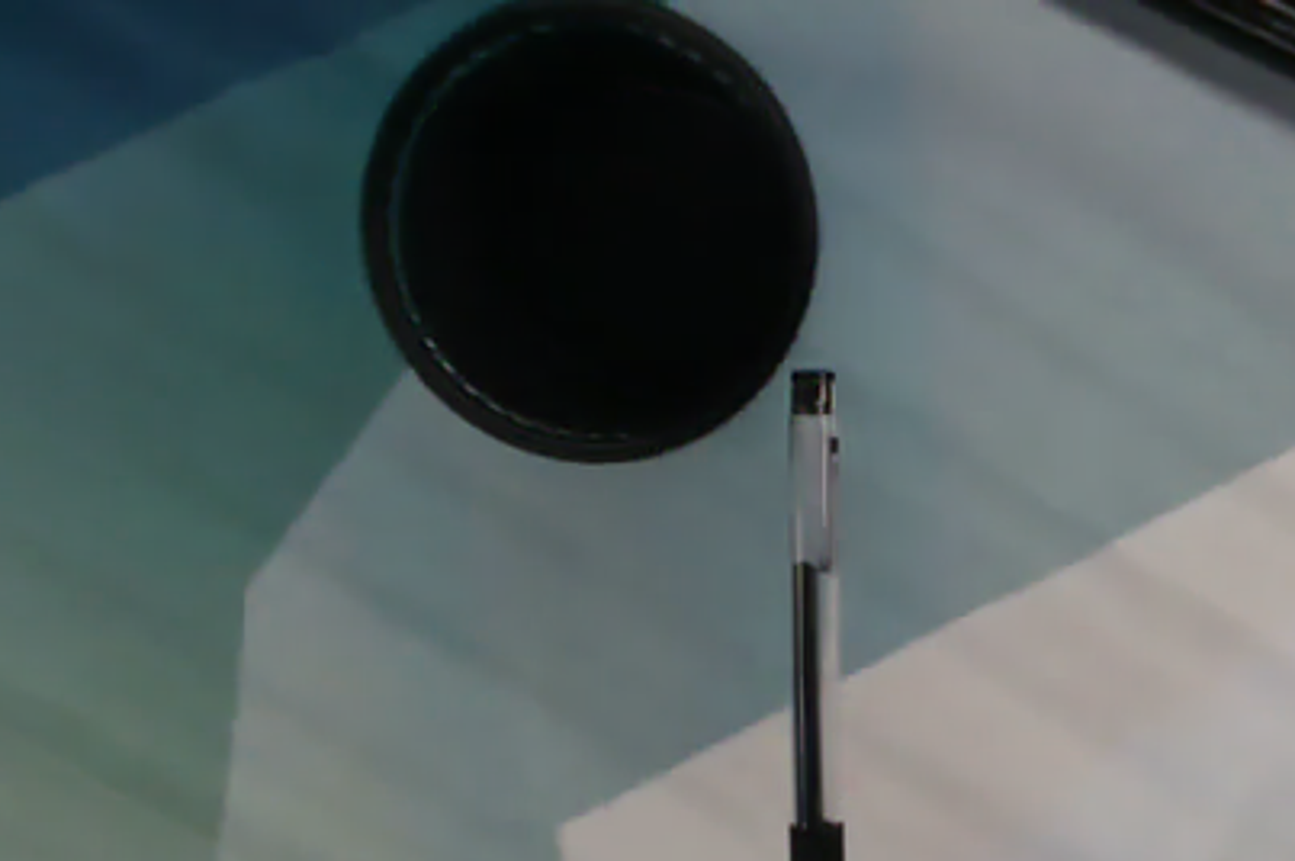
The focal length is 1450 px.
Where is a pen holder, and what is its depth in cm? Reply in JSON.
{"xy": [586, 197], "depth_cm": 37.8}
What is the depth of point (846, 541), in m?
0.402
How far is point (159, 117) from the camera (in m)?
0.376
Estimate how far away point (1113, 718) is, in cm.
41.4
